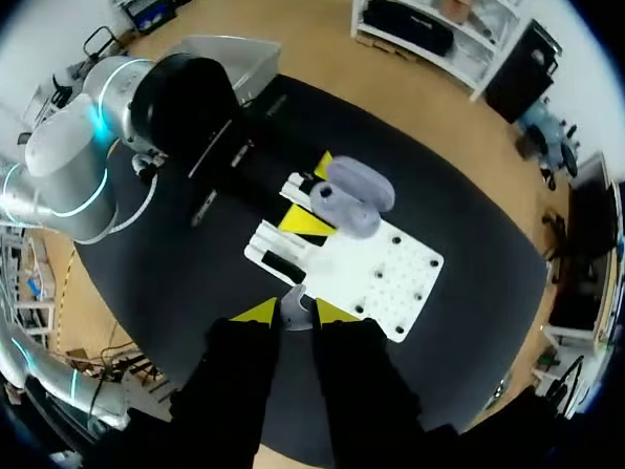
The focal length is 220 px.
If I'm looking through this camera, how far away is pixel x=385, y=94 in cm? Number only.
122.5

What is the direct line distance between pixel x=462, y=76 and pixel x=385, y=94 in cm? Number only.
76.1

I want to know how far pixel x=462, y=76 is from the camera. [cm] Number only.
109.0

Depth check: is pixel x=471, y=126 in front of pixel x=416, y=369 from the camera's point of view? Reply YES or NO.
NO

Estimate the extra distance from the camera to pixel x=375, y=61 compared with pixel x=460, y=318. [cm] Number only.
94.6

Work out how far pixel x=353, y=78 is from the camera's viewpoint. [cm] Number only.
124.7

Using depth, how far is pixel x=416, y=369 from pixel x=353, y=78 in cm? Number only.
162.5

